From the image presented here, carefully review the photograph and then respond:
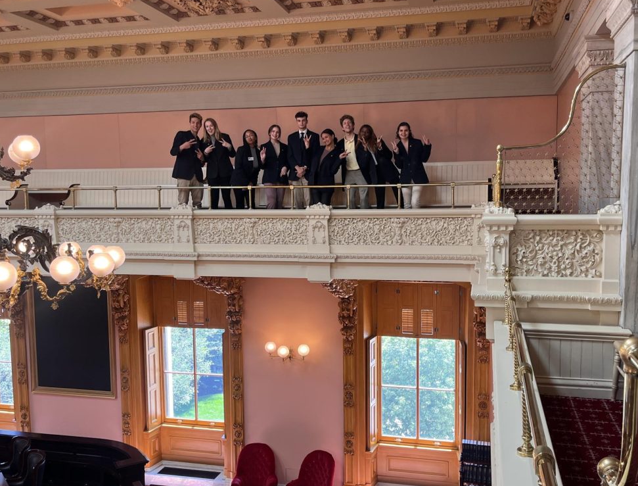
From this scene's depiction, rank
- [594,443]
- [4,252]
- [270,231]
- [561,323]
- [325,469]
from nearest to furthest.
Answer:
1. [594,443]
2. [4,252]
3. [561,323]
4. [270,231]
5. [325,469]

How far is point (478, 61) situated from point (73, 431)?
420 inches

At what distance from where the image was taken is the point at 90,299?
1223 cm

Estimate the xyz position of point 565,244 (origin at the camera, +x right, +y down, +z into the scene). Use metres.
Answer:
(2.42, 0.02, 5.91)

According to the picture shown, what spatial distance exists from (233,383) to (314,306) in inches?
85.9

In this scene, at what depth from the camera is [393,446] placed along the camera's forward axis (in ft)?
36.5

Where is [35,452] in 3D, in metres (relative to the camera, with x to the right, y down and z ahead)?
(-4.43, 3.28, 9.48)

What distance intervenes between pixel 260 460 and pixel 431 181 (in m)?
5.93

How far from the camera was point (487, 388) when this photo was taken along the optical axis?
10.4 metres

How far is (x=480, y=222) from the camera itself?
7.71 meters

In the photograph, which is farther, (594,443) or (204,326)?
(204,326)

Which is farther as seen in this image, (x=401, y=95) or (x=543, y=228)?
(x=401, y=95)

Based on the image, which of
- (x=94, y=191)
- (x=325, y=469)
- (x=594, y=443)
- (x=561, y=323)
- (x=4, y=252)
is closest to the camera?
(x=594, y=443)

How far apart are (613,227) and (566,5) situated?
4419 mm

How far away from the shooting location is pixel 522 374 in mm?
2857

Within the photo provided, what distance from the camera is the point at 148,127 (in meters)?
12.6

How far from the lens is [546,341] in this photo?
17.9ft

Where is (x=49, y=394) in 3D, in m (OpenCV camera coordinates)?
(-5.56, 3.13, 12.56)

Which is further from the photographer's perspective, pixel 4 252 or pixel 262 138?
pixel 262 138

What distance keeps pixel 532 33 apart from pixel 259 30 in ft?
15.5

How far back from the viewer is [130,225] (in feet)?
30.6

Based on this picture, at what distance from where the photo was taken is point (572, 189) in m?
8.66

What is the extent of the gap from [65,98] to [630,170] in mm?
11263
